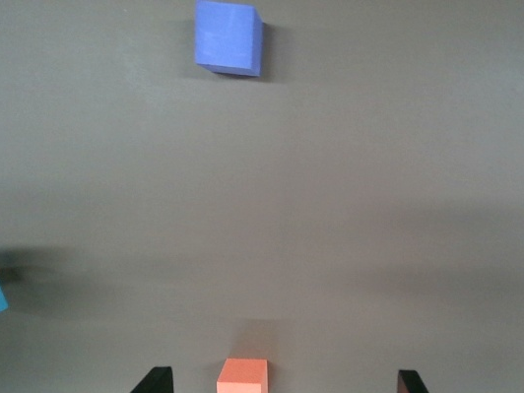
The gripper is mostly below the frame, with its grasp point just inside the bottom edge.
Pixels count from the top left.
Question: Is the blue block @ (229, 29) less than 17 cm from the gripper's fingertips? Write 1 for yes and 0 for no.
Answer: 0

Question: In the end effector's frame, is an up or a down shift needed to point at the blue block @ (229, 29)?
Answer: up

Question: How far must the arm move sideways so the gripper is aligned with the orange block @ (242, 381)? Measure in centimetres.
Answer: left: 8.2

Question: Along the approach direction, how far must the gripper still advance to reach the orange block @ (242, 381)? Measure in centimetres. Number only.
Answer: 33.3

